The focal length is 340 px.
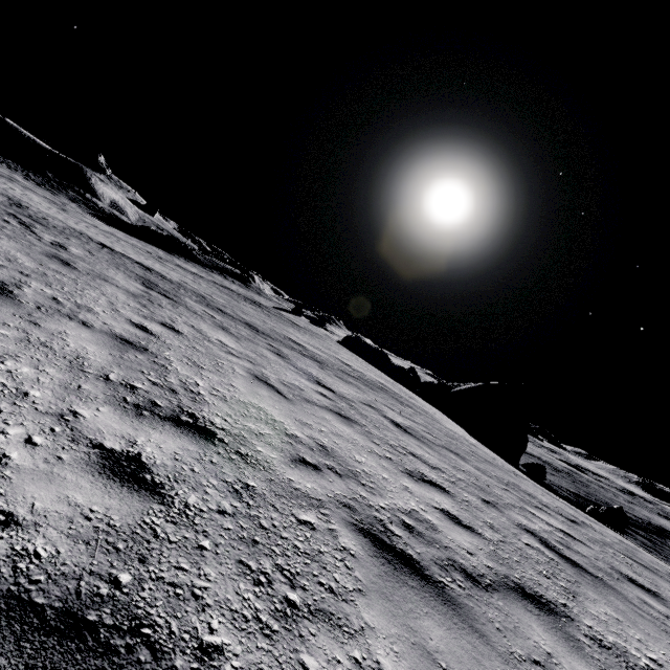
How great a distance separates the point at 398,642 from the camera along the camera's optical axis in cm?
211

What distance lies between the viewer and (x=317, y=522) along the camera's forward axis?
2.91 metres

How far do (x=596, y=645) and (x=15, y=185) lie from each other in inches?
1310

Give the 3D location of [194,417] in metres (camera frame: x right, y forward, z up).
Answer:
(-1.53, 3.64, -0.89)

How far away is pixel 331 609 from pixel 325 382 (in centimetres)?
768

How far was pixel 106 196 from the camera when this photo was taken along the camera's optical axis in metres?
54.6

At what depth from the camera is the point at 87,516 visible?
6.11 ft

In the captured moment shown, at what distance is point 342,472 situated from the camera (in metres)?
4.23

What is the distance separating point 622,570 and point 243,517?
25.1ft

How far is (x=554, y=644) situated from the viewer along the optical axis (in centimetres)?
293

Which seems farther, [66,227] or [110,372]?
[66,227]

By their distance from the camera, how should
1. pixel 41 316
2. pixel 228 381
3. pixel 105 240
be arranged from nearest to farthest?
1. pixel 41 316
2. pixel 228 381
3. pixel 105 240

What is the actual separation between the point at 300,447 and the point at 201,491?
74.6 inches

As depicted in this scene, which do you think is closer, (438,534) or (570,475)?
(438,534)

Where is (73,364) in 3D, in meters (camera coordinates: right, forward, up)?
(-2.66, 3.41, -0.30)

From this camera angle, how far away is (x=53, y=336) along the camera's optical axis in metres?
3.80

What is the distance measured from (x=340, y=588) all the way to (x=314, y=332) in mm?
27879

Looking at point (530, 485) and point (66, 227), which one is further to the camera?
point (66, 227)

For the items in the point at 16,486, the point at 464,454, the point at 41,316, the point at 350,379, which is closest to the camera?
the point at 16,486

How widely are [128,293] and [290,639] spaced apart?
8233mm

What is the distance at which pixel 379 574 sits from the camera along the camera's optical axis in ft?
8.73

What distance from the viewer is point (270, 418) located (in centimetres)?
480

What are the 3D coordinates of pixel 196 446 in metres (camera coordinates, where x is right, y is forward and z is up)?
(-1.29, 3.11, -1.03)
